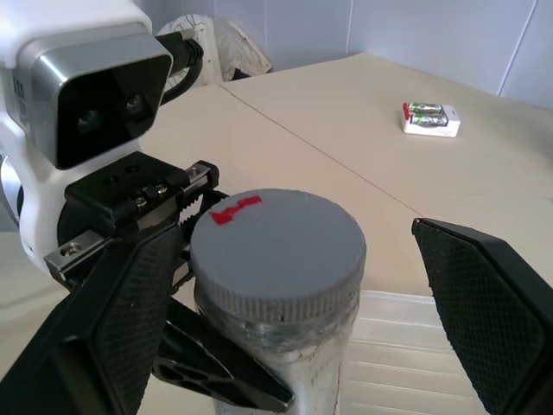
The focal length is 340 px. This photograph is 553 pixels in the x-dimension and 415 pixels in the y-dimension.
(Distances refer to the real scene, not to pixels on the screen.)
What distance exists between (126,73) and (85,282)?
0.200 feet

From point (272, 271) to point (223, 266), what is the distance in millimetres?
12

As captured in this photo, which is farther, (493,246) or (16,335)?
(16,335)

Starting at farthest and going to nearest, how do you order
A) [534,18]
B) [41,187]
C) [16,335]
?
[534,18] → [16,335] → [41,187]

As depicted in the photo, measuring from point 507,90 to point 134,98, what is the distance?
2.295 feet

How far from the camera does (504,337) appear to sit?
0.064 meters

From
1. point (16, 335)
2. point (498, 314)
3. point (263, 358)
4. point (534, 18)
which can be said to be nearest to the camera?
point (498, 314)

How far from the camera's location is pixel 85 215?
118 mm

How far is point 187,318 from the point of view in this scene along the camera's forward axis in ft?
0.314

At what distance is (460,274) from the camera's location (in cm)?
7.8

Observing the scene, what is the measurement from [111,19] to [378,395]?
0.236 m

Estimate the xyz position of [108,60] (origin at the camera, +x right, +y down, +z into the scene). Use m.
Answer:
(-0.043, -0.039, 0.089)

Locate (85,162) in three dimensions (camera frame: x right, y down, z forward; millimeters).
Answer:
(-62, -15, 113)

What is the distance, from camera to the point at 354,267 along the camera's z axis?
0.087m

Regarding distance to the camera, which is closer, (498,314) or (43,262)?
(498,314)

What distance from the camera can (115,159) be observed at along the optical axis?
0.437ft

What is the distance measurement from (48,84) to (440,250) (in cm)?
10.5

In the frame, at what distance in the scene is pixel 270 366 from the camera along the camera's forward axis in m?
0.091

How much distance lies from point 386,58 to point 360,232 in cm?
78.9

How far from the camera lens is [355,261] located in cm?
8.9

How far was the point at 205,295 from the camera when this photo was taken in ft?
0.287

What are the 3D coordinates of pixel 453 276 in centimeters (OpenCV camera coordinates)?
(4.4, 1.7, 8.1)

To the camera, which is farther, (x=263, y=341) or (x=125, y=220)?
(x=125, y=220)
